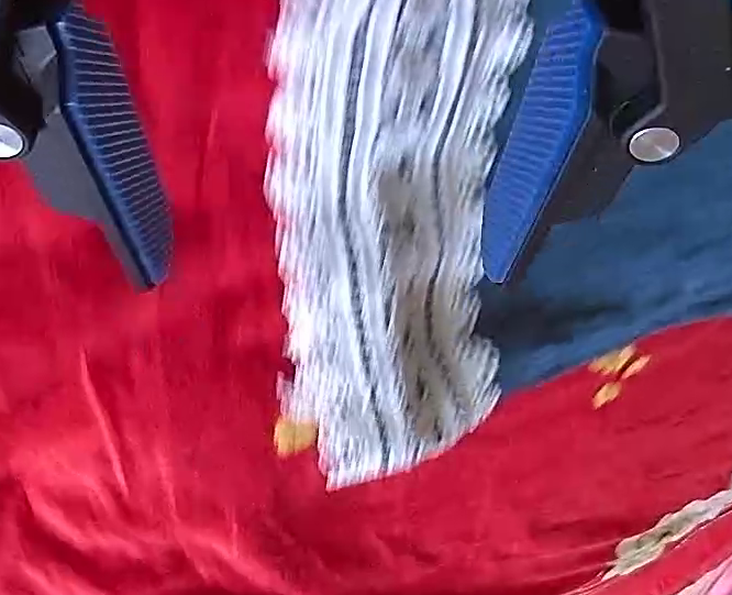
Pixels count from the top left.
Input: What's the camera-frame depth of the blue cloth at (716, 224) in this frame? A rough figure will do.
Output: 26 centimeters.
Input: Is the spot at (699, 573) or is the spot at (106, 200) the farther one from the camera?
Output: The spot at (699, 573).
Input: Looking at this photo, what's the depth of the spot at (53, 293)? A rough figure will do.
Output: 17 centimeters.
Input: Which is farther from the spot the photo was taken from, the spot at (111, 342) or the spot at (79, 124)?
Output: The spot at (111, 342).
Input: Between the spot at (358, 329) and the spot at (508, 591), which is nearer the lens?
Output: The spot at (358, 329).
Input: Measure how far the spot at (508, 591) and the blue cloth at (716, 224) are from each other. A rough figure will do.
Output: 30 centimeters.
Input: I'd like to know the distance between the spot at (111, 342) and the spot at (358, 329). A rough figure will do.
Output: 7 centimeters.
